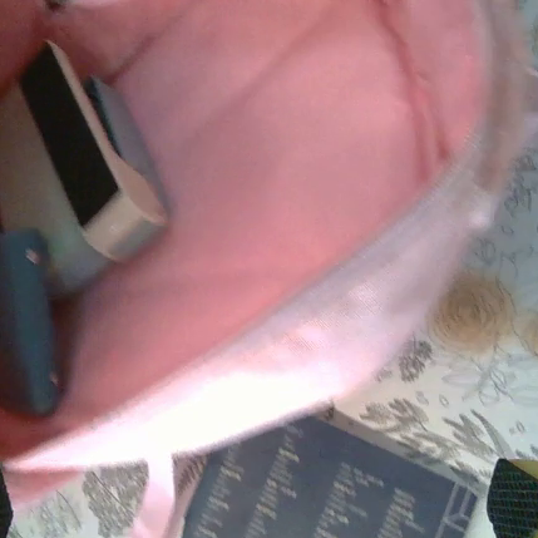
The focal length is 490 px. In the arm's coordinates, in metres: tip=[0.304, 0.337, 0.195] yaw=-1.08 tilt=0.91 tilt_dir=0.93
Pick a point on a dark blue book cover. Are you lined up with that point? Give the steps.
Dark blue book cover: pixel (339, 527)
Where the gripper would land, going straight down: (415, 481)
Gap right in the image: about -0.039 m
Gap up in the image: about -0.021 m
Image right, in the arm's axes = (cos(yaw), sin(yaw)) = (cos(-1.08), sin(-1.08)) = (0.471, -0.882)
Image up, in the arm's axes = (-sin(yaw), cos(yaw)) = (0.882, 0.471)
Move = gap right * image right + gap up * image up = -0.039 * (0.471, -0.882) + (-0.021) * (0.882, 0.471) = (-0.037, 0.025) m
Target = tip + move = (0.304, 0.337) + (-0.037, 0.025) = (0.267, 0.362) m
Length of the move = sqrt((-0.037)^2 + 0.025^2) = 0.045 m
Lined up (within 0.02 m)? 0.045 >= 0.02, so no
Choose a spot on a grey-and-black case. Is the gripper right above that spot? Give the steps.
Grey-and-black case: pixel (75, 169)
Where the gripper would land, going straight down: (415, 481)
Gap right in the image: about -0.132 m
Gap up in the image: about 0.157 m
Image right, in the arm's axes = (cos(yaw), sin(yaw)) = (cos(-1.08), sin(-1.08)) = (0.471, -0.882)
Image up, in the arm's axes = (-sin(yaw), cos(yaw)) = (0.882, 0.471)
Move = gap right * image right + gap up * image up = -0.132 * (0.471, -0.882) + 0.157 * (0.882, 0.471) = (0.076, 0.190) m
Target = tip + move = (0.304, 0.337) + (0.076, 0.190) = (0.380, 0.527) m
Length of the move = sqrt(0.076^2 + 0.190^2) = 0.205 m
Lined up (within 0.02 m)? 0.205 >= 0.02, so no
